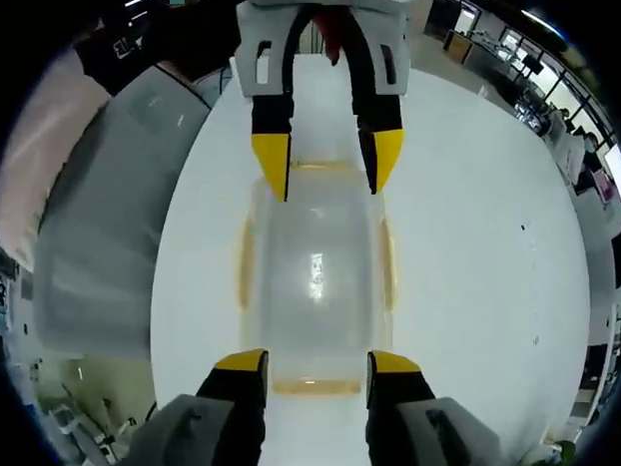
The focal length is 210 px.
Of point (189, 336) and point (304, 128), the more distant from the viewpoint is point (304, 128).
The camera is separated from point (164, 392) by 16 centimeters.
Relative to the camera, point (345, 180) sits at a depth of 26 centimeters.
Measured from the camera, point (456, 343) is 18 centimeters away.
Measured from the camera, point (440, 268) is 22 centimeters away.
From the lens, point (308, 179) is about 26 centimeters away.
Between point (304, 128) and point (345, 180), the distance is 11 centimeters.
